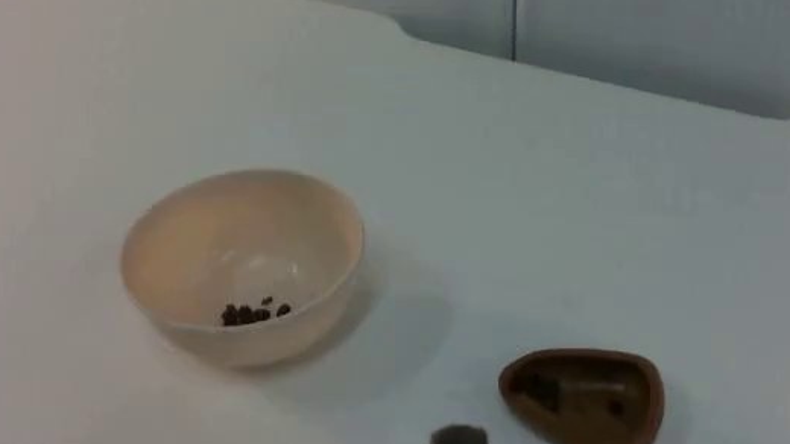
Looking at the cup and the bowl at (x=242, y=244), the one that is larger in real life is the bowl.
Answer: to be horizontally centred in the photo, the cup moves left.
To reach the bowl at (x=242, y=244), the cup would have to move horizontally in the image, toward the left.
the on-screen vertical direction for getting the cup to the bowl at (x=242, y=244) is up
